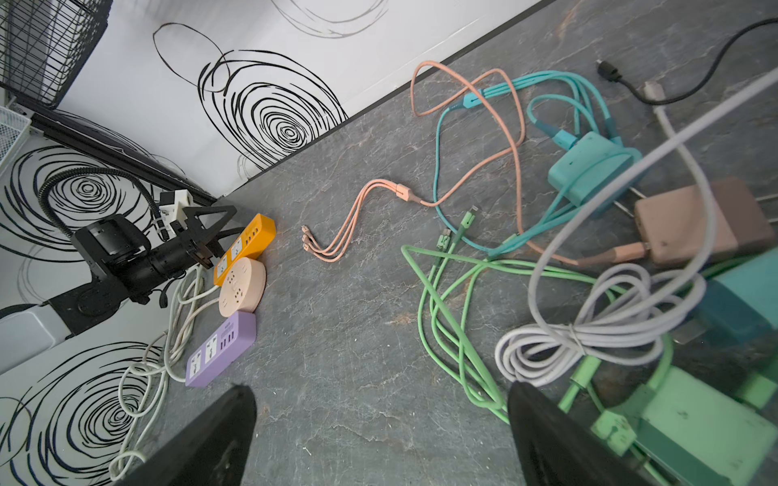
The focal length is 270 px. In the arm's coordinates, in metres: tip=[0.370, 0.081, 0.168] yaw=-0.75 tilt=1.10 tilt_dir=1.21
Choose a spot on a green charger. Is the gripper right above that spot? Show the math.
Green charger: at (690, 424)
Going straight down, the gripper lands at: (492, 397)
Error right in the image ≈ 0.095 m
Error up in the image ≈ -0.013 m
Image right, in the arm's axes = (cos(yaw), sin(yaw)) = (cos(-0.75), sin(-0.75)) = (0.732, -0.682)
Image up, in the arm's axes = (-sin(yaw), cos(yaw)) = (0.682, 0.732)
Move = error right · image right + error up · image up = 0.095 · (0.732, -0.682) + (-0.013) · (0.682, 0.732) = (0.061, -0.074) m
Goal = tip + move = (0.370, 0.081) + (0.061, -0.074) = (0.431, 0.007) m
Length of the move = √(0.061² + (-0.074)²) = 0.096 m
Lined up (within 0.02 m)? 0.096 ≥ 0.02, so no
